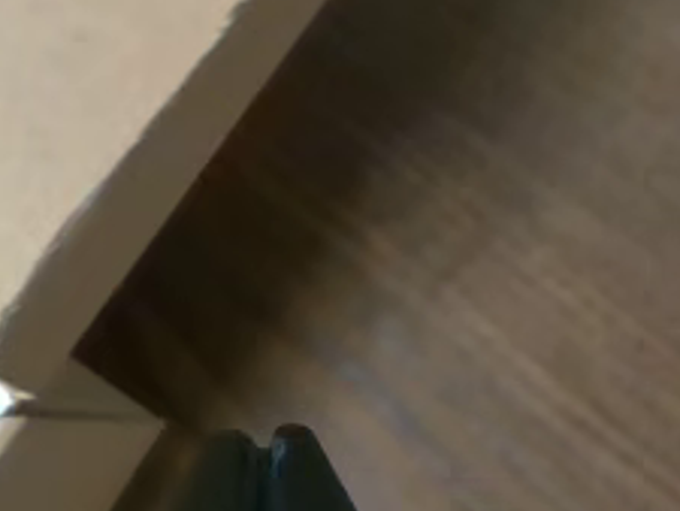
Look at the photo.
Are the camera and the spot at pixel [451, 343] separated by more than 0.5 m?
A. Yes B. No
B
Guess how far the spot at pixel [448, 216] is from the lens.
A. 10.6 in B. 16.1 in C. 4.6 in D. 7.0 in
A
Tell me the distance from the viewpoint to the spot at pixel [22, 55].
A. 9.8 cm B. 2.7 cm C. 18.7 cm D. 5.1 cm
C
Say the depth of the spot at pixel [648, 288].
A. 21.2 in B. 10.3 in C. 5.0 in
B
